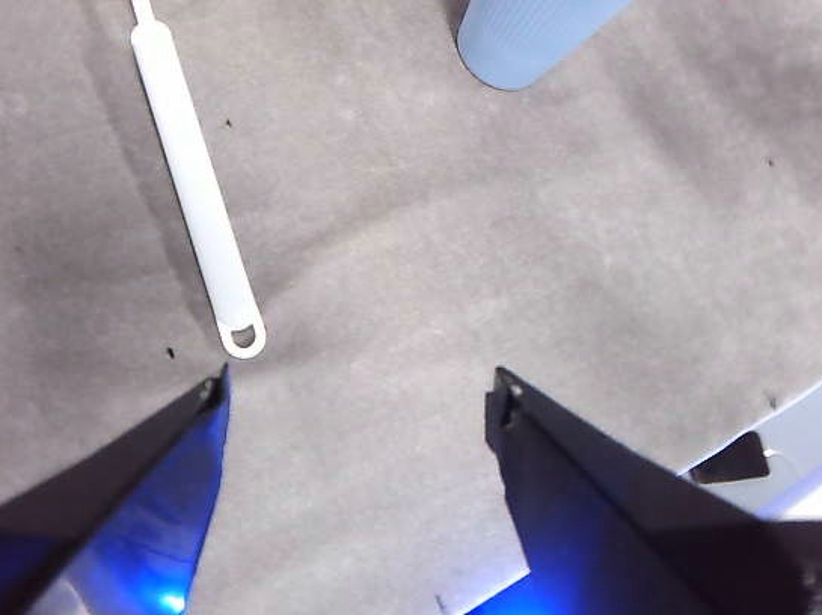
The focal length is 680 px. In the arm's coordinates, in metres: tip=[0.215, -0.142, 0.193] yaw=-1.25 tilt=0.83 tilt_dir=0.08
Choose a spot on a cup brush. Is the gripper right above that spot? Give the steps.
Cup brush: pixel (177, 118)
Spot straight below the gripper: (251, 510)
Offset right in the image ≈ -0.049 m
Offset up in the image ≈ 0.168 m
Image right, in the arm's axes = (cos(yaw), sin(yaw)) = (cos(-1.25), sin(-1.25)) = (0.315, -0.949)
Image up, in the arm's axes = (-sin(yaw), cos(yaw)) = (0.949, 0.315)
Move = offset right × image right + offset up × image up = -0.049 × (0.315, -0.949) + 0.168 × (0.949, 0.315) = (0.144, 0.099) m
New position = tip + move = (0.215, -0.142) + (0.144, 0.099) = (0.359, -0.043) m
Length of the move = √(0.144² + 0.099²) = 0.175 m
Lined up (within 0.02 m)? 0.175 ≥ 0.02, so no
